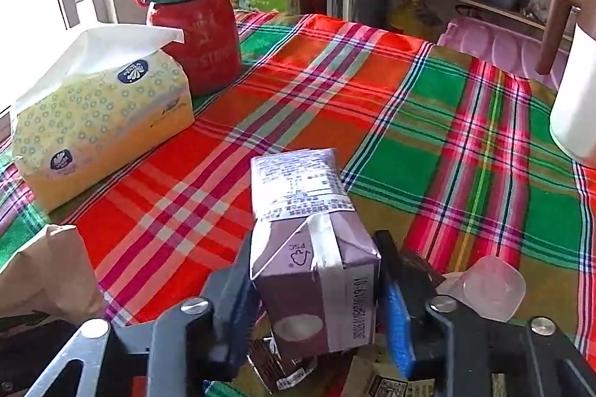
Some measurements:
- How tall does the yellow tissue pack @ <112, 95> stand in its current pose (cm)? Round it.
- 8 cm
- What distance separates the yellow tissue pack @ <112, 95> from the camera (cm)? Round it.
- 19 cm
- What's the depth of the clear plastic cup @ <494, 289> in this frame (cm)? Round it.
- 10 cm
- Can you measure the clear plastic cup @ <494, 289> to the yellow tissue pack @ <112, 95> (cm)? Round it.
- 23 cm
